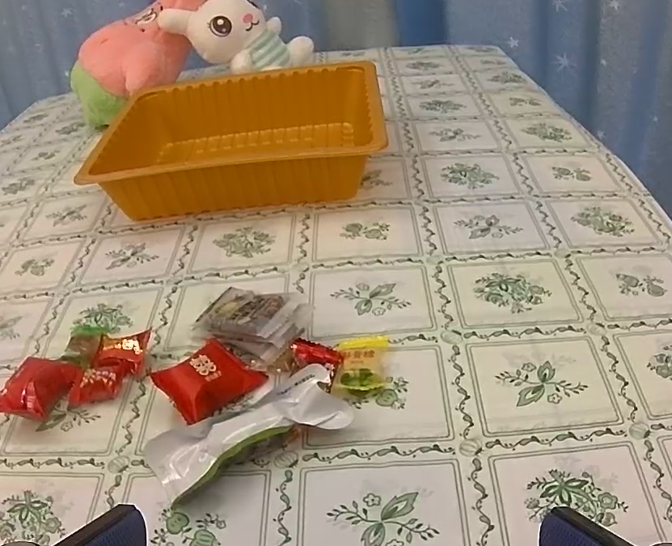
range to the surface at (3, 158) (m) = 0.745
the surface at (467, 138) depth beyond the surface at (281, 325) (m) = 0.258
farther item, the surface at (376, 529) vs the surface at (595, 243) = surface at (595, 243)
the surface at (299, 241) z-depth (m) = 0.492
